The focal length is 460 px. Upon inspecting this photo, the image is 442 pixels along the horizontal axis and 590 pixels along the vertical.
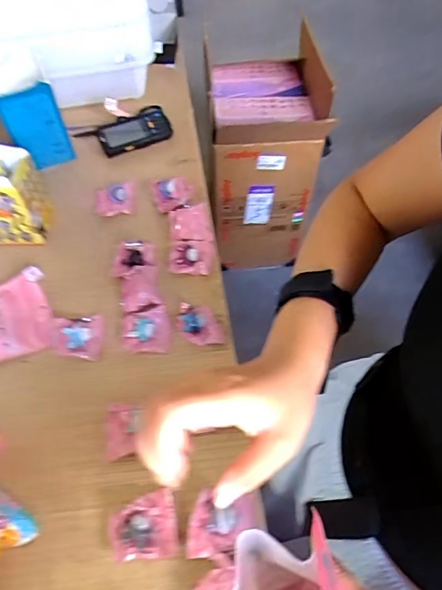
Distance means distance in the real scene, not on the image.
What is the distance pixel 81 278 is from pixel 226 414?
572 mm

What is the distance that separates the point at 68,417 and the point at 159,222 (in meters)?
0.387

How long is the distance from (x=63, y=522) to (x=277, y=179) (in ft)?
3.460

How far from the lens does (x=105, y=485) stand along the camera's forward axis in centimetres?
59.4

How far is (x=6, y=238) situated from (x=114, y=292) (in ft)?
0.718

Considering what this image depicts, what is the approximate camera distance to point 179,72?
3.545 ft

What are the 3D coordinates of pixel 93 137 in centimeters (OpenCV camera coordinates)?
(-27.8, -34.2, 99.2)

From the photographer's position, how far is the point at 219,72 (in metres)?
1.404

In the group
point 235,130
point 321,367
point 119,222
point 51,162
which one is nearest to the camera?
point 321,367

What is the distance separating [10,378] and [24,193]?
0.991 ft

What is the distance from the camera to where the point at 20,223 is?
30.66 inches

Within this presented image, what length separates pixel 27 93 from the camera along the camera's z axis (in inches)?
31.14

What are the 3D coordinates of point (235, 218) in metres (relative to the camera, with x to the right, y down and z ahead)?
(0.045, -0.243, 1.450)

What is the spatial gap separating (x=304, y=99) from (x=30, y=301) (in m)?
0.994

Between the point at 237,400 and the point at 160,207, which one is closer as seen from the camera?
the point at 237,400

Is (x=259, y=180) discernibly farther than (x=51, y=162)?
Yes

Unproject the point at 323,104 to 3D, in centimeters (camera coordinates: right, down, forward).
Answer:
(28.4, -52.6, 126.4)

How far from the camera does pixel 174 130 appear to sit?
0.986m

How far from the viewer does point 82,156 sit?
0.958 meters

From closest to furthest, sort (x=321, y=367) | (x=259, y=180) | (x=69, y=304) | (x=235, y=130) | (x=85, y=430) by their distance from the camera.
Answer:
(x=321, y=367)
(x=85, y=430)
(x=69, y=304)
(x=235, y=130)
(x=259, y=180)

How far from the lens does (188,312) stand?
71.8 centimetres

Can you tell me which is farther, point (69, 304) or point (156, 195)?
point (156, 195)

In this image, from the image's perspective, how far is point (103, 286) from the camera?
785mm
